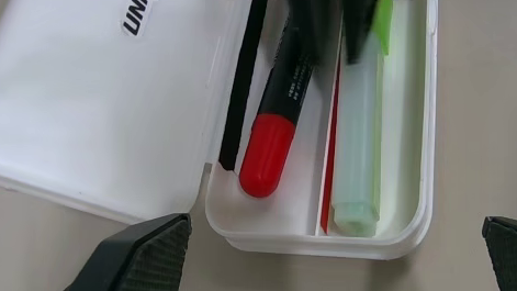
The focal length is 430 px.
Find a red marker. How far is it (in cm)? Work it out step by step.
Location: (290, 76)
Edge pixels: (261, 103), (298, 115)
Apparent size = √((298 − 261)² + (115 − 103)²) = 39 px
Physical size ≈ 1.5 cm
Depth = focal length × physical size / apparent size = 430 × 1.5 / 39 = 16.5 cm
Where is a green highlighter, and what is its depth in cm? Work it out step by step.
Location: (358, 133)
Edge pixels: (338, 109), (381, 112)
Apparent size = √((381 − 338)² + (112 − 109)²) = 43 px
Physical size ≈ 1.5 cm
Depth = focal length × physical size / apparent size = 430 × 1.5 / 43 = 15.0 cm
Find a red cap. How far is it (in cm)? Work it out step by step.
Location: (272, 131)
Edge pixels: (254, 195), (277, 115)
Apparent size = √((277 − 254)² + (195 − 115)²) = 83 px
Physical size ≈ 3.1 cm
Depth = focal length × physical size / apparent size = 430 × 3.1 / 83 = 16.1 cm
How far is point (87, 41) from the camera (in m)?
0.137
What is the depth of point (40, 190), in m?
0.120
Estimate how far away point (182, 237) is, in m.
0.099
